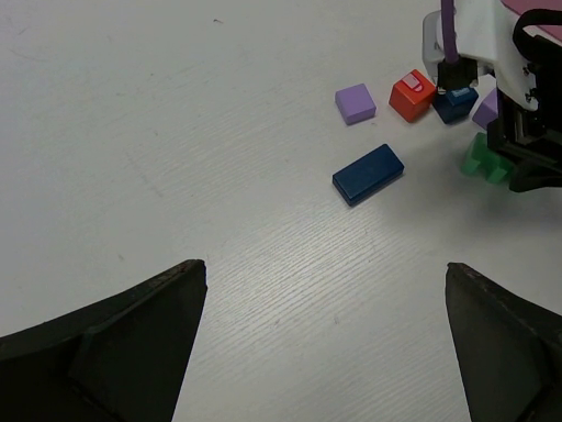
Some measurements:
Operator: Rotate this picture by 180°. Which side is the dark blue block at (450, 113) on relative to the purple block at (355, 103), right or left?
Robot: left
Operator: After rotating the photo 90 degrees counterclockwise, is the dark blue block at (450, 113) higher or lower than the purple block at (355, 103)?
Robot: higher
